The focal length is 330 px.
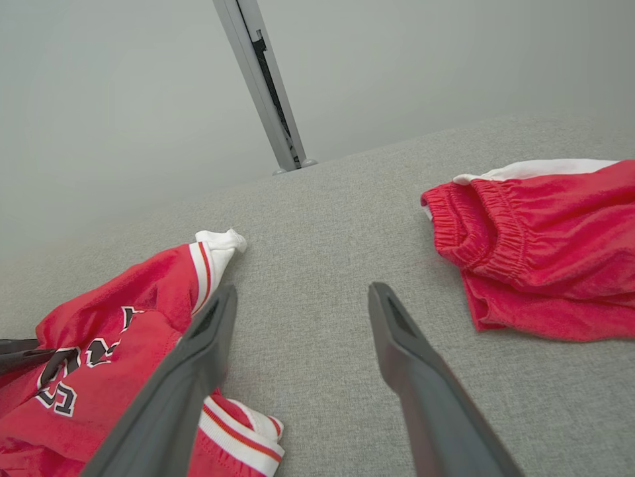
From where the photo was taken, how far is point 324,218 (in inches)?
13.14

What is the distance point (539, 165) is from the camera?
24.6 cm

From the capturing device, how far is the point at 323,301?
0.827 ft

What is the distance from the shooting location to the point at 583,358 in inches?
7.14

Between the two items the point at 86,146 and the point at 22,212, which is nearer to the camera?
the point at 86,146

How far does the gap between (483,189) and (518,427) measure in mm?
142

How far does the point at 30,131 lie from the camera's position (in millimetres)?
658

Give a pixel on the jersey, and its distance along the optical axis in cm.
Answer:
[94, 344], 26.1 cm

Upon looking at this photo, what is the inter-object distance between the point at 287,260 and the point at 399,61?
1.652 ft

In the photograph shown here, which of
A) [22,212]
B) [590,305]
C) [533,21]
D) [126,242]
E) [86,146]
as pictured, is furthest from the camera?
[22,212]

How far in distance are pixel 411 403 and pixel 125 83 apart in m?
0.751

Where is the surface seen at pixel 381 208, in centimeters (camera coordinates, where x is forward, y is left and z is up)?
(32.2, -6.2, 2.9)

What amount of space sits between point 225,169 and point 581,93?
74.5 cm

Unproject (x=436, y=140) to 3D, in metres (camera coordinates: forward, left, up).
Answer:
(0.418, -0.149, 0.122)

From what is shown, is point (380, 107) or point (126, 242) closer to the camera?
point (126, 242)

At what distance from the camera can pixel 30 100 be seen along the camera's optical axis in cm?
61.8

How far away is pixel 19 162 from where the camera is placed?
0.703 m

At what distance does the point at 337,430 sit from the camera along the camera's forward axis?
187 mm
